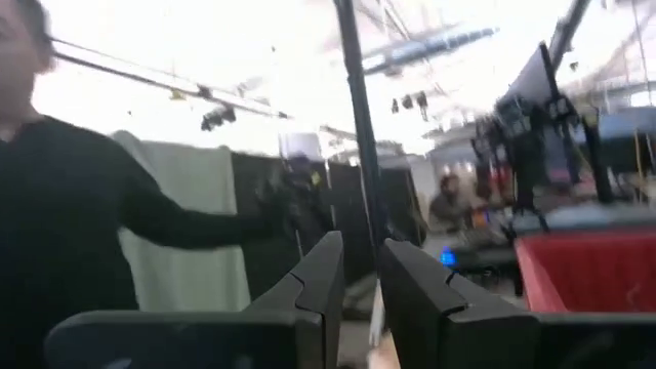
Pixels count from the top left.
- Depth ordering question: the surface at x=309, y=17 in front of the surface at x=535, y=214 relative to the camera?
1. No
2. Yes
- 1
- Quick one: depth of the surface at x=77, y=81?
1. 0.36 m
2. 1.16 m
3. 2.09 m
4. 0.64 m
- 3
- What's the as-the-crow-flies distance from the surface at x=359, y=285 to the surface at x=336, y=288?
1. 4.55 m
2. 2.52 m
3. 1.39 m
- 1
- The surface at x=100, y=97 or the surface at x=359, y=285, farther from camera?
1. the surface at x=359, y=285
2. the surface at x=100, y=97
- 1
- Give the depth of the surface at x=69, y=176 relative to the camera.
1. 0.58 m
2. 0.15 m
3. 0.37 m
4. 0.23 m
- 1
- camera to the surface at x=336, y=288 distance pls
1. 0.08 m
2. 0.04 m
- 1
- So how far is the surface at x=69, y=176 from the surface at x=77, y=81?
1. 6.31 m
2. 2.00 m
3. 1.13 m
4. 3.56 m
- 2
